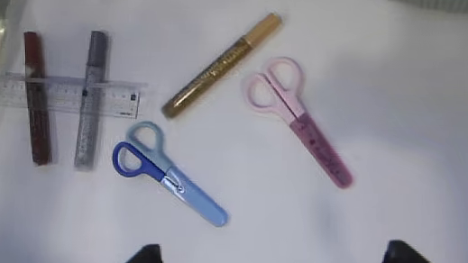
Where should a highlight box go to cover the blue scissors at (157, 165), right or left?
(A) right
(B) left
(B)
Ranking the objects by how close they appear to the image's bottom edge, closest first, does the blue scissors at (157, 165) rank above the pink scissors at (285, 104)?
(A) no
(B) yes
(B)
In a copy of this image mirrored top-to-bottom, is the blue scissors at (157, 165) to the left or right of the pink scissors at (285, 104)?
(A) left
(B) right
(A)
